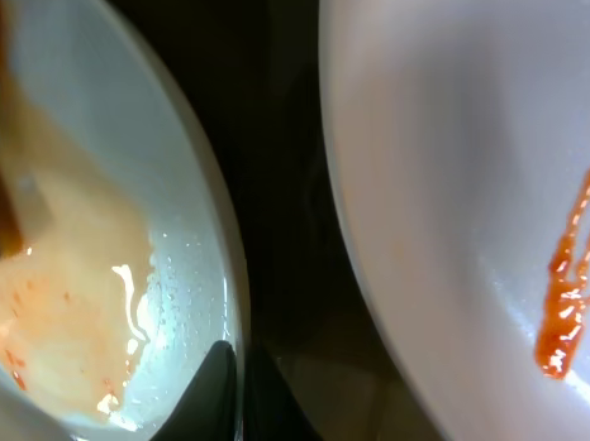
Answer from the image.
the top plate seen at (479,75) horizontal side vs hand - Right.
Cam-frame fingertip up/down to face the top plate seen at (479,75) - Up.
